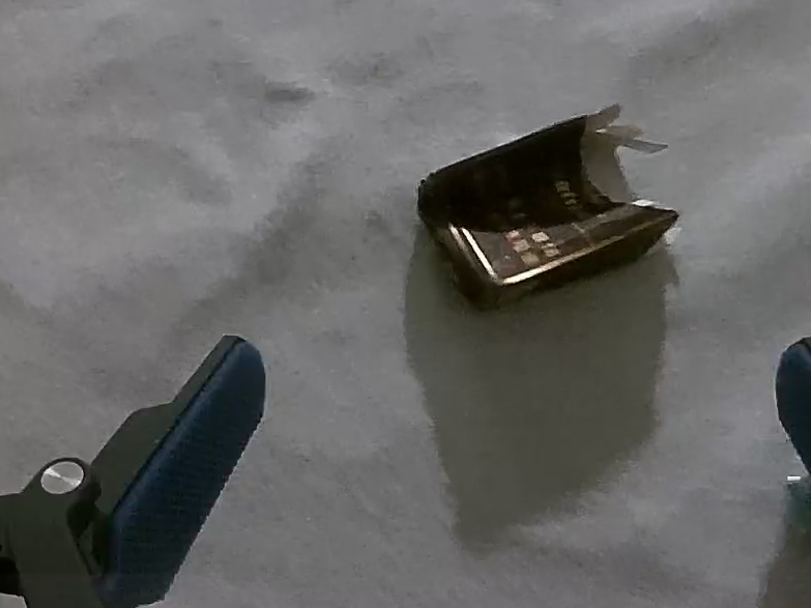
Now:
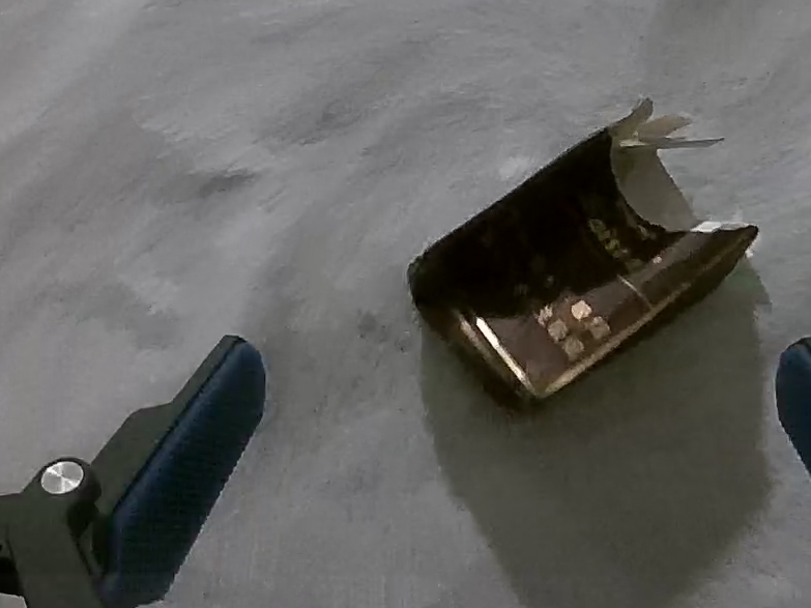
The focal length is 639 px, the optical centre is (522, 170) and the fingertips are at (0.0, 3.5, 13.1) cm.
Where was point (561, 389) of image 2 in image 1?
[516, 285]
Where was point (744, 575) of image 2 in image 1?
[623, 494]
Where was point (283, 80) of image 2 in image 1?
[349, 33]
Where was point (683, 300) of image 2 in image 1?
[615, 253]
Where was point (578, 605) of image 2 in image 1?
[485, 481]
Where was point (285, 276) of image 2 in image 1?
[320, 169]
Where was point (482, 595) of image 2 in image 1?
[411, 453]
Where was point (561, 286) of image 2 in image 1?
[528, 220]
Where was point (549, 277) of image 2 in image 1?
[520, 213]
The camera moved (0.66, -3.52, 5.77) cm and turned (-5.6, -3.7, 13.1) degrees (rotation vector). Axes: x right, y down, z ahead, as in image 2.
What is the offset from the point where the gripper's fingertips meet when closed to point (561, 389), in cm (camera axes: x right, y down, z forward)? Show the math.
Match in image 1: (516, 285)
Lens distortion: small
With the camera's turn undone = (516, 285) rotated by (5.6, 3.7, -13.1) degrees = (576, 216)
Shift in y = 216 - 389 = -173 px
Pixels from centre = 216 - 170 = 46 px
Depth = (focal length × move down - pixels from centre × move ahead) / shift = (639 × (-3.52) - 46 × 5.77) / (-173) = (-2249.28 - 265.42) / (-173) = -2514.7 / (-173) = 14.5 cm
Right of the camera ≈ 0.9 cm
Down from the camera ≈ 5.2 cm
From the fingertips = (right, down, depth) - fingertips = (0.9, 5.2, 14.5) - (0.0, 3.5, 13.1) = (0.9, 1.7, 1.4) cm
Between the fingers? no
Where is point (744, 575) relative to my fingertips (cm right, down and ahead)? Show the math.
Match in image 1: (623, 494)
Lens distortion: too large to triangulate
Estimated depth ≈ 14.7 cm
Right of the camera ≈ 6.3 cm
Down from the camera ≈ 11.5 cm
From the fingertips = (right, down, depth) - fingertips = (6.3, 11.5, 14.7) - (0.0, 3.5, 13.1) = (6.3, 8.0, 1.6) cm
Between the fingers? no
